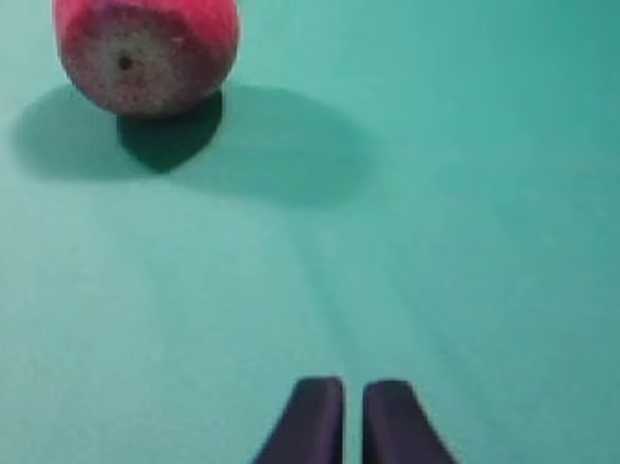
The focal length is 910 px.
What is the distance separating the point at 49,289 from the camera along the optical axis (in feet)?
1.087

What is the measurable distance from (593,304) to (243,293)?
125 millimetres

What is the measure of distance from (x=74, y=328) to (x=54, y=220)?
2.35 inches

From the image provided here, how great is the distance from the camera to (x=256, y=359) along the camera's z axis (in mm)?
306

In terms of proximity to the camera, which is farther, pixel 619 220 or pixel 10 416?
pixel 619 220

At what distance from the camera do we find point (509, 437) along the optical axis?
0.282m

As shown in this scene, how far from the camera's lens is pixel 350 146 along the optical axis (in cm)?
39.7

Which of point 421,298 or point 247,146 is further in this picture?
point 247,146

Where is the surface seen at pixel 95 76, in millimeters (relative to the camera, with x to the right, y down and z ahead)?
(-88, -64, 377)

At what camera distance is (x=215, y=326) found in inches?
12.49

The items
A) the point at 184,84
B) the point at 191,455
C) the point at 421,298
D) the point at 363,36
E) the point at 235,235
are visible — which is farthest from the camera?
the point at 363,36

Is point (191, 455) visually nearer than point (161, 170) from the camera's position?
Yes

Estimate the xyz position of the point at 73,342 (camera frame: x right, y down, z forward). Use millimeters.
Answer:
(-79, 37, 312)

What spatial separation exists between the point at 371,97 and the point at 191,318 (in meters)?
0.159

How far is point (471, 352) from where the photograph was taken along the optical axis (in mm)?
307

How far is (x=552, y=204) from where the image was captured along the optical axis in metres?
0.367

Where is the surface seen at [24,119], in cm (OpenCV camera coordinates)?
(-12.7, -5.1, 41.2)

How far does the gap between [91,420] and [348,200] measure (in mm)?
136

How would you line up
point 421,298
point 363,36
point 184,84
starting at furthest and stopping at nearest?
point 363,36, point 184,84, point 421,298

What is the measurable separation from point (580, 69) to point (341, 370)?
0.229 meters

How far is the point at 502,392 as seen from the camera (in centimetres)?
29.5

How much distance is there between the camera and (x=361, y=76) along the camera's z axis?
1.449ft

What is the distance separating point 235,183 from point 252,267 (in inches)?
2.01
